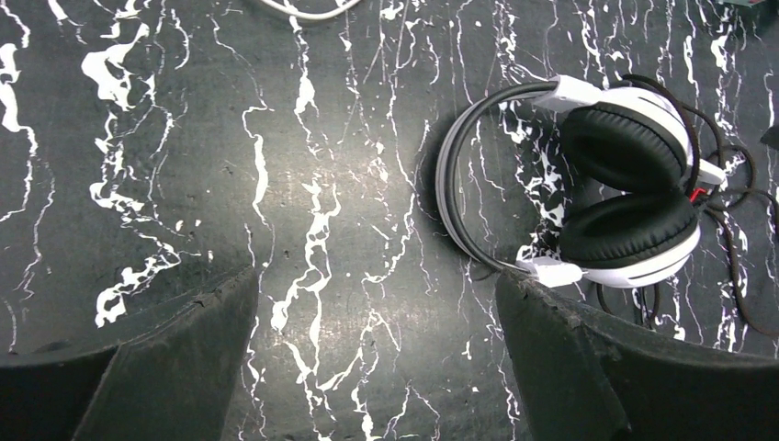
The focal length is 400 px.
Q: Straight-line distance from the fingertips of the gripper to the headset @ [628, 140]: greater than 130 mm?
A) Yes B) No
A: A
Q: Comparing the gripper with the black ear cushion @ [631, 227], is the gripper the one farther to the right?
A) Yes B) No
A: B
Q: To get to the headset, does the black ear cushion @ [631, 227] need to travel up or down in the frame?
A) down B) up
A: B
